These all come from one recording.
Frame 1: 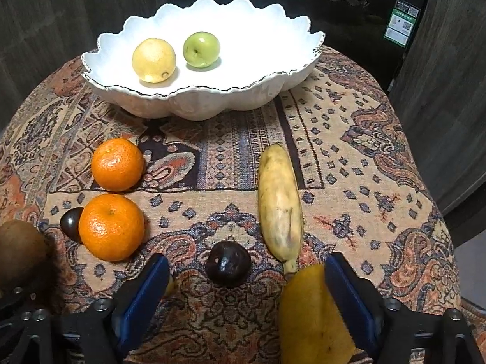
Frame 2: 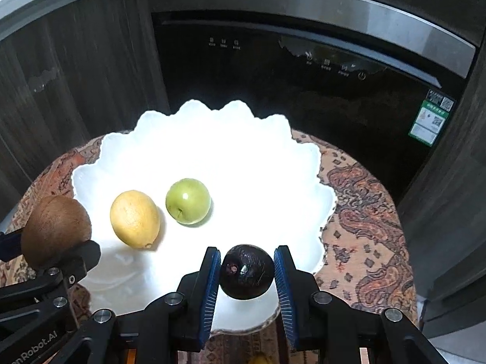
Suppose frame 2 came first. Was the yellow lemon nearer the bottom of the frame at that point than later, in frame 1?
yes
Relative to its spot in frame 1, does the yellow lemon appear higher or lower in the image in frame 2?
lower
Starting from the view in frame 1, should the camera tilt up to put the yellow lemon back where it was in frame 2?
yes
